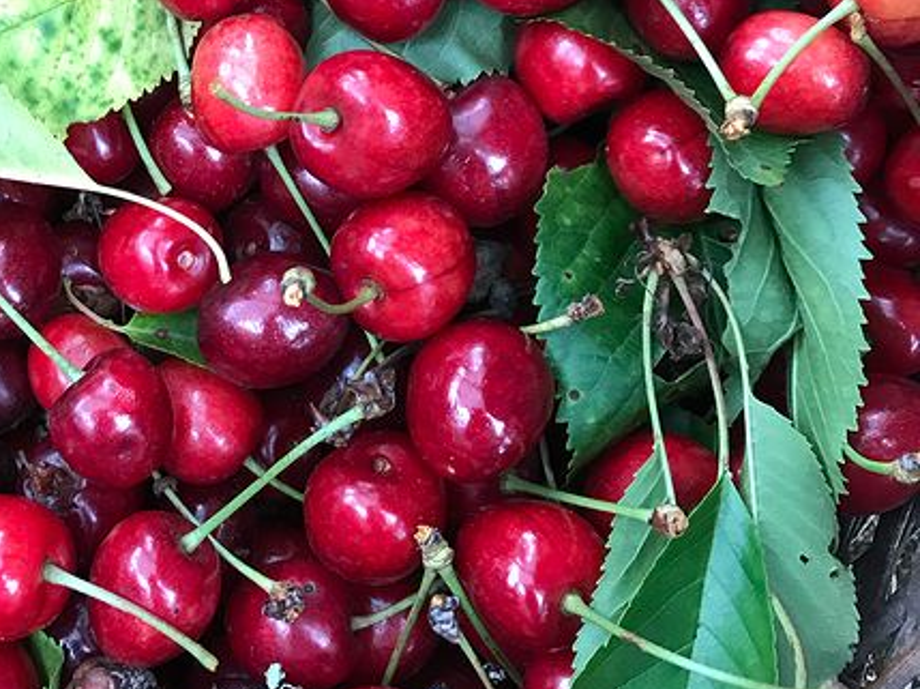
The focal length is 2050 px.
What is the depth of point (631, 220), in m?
0.28
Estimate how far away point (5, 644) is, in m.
0.28
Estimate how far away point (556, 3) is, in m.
0.27
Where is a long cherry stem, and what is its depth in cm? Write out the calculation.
Position in the image: (131, 610)
Endpoints: (43, 567), (217, 660)
Apparent size = √((217 - 43)² + (660 - 567)²) = 197 px
Actual size ≈ 2.5 cm
Distance = focal length × actual size / apparent size = 2050 × 2.5 / 197 = 26.0 cm
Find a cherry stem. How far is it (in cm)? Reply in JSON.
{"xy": [689, 664], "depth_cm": 24.5}
